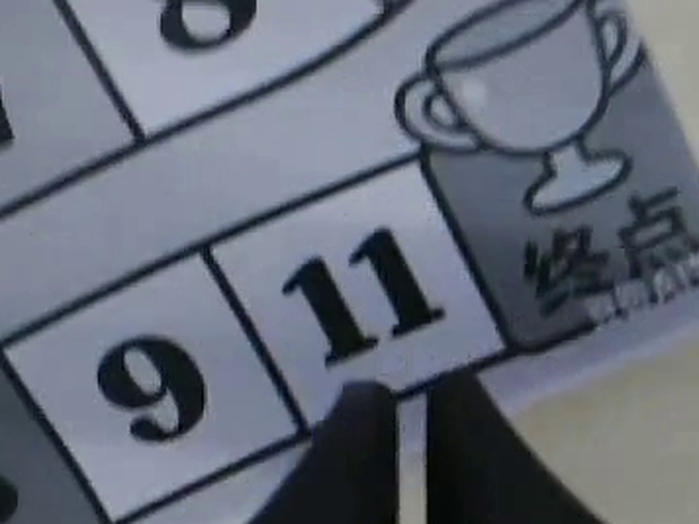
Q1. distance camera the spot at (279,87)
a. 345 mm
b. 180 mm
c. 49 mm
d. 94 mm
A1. b

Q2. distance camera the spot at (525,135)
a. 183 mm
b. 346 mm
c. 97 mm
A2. a

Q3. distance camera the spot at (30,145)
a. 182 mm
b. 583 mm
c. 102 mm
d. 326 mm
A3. a

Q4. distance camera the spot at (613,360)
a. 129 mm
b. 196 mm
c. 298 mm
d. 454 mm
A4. b

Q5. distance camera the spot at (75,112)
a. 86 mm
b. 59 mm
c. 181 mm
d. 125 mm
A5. c

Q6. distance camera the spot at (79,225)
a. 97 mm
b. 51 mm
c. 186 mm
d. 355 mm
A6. c

